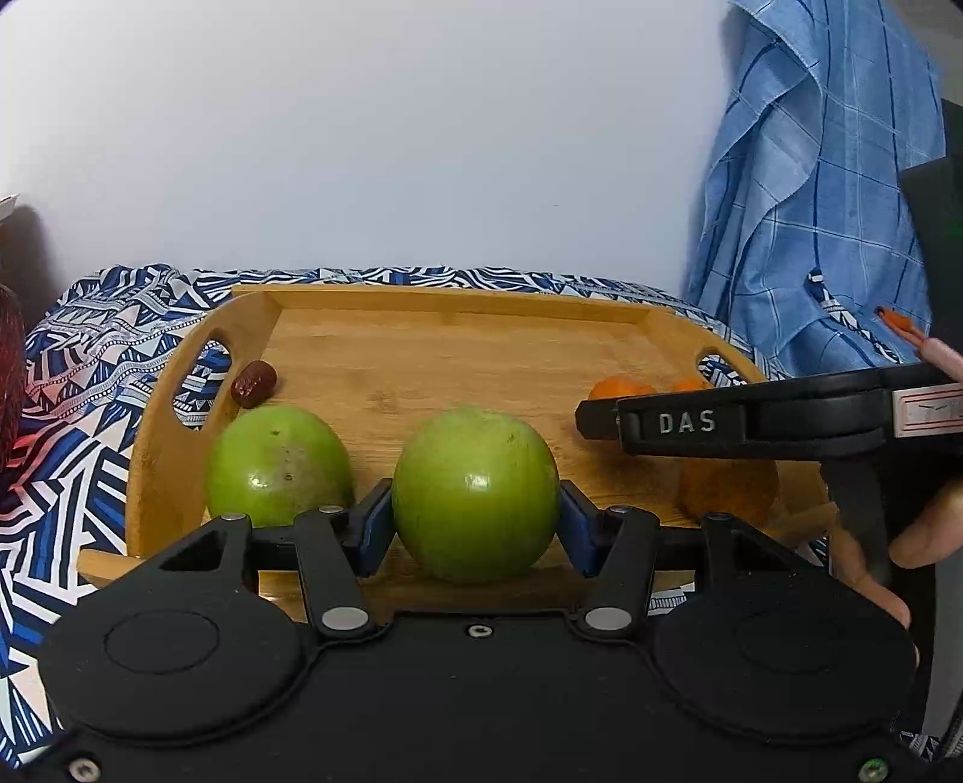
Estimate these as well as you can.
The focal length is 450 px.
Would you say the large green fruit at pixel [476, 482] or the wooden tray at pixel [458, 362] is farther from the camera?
Of the large green fruit at pixel [476, 482] and the wooden tray at pixel [458, 362], the more distant from the viewpoint is the wooden tray.
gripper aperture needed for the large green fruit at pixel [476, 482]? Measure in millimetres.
The true width of the large green fruit at pixel [476, 482] is 48 mm.
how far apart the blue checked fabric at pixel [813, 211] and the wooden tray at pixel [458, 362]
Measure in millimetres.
Taking depth into account, the blue checked fabric at pixel [813, 211] and the wooden tray at pixel [458, 362] are 584 mm apart.
